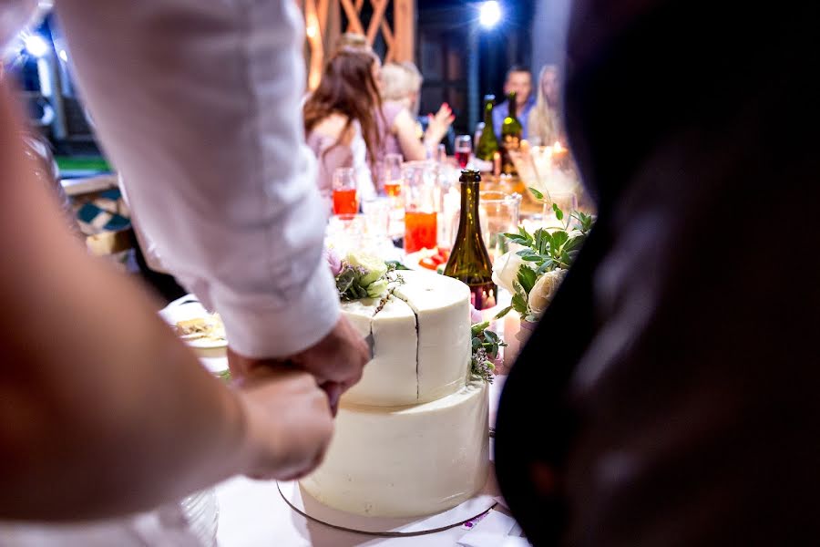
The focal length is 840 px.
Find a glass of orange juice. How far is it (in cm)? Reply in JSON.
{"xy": [419, 210], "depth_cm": 174.4}
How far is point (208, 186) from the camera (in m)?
0.717
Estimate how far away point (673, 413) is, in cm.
63.4
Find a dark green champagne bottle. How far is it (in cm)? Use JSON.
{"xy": [471, 248], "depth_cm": 145.0}
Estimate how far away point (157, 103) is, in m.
0.707
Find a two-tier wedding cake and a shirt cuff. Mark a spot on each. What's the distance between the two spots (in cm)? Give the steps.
Two-tier wedding cake: pixel (410, 408), depth ≈ 93.3 cm
Shirt cuff: pixel (284, 320), depth ≈ 75.3 cm
Gap across the image ≈ 15.5 cm
Depth gap = 93.3 − 75.3 = 18.0 cm
Total distance = √(gap across the image² + depth gap²) = √(15.5² + 18.0²) = 23.8 cm
